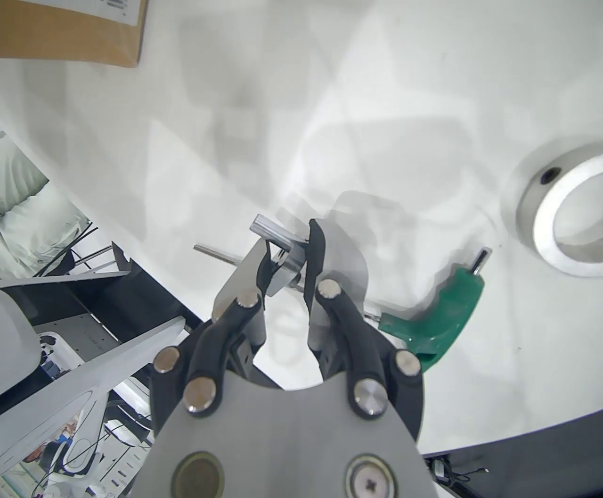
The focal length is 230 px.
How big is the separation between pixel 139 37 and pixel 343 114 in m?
0.131

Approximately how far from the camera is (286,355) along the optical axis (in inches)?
7.94

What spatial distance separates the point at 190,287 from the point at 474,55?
24.8 cm

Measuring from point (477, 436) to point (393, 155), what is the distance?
0.709 feet

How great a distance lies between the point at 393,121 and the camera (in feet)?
0.313

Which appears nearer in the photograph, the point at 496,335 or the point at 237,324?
the point at 237,324

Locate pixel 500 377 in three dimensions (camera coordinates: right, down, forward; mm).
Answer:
(124, 84, 125)

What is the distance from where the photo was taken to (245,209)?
14.9 cm

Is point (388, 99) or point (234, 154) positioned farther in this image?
point (234, 154)

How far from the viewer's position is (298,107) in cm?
10.8

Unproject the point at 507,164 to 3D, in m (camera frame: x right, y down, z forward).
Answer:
(0.085, -0.030, 0.085)

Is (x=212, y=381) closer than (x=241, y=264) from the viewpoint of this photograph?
Yes

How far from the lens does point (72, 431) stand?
111.3 centimetres

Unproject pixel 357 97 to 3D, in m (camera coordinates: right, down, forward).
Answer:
(0.027, -0.062, 0.097)

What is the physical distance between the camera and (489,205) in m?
0.093

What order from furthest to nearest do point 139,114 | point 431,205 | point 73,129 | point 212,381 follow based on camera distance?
point 73,129 → point 139,114 → point 431,205 → point 212,381

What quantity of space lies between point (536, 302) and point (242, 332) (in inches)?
5.41

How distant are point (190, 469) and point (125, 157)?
8.24 inches

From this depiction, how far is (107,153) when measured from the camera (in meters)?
0.183

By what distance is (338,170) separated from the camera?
0.114 m

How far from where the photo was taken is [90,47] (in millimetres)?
103

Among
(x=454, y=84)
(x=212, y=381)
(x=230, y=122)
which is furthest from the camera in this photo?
(x=230, y=122)

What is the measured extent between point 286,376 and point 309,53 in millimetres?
249
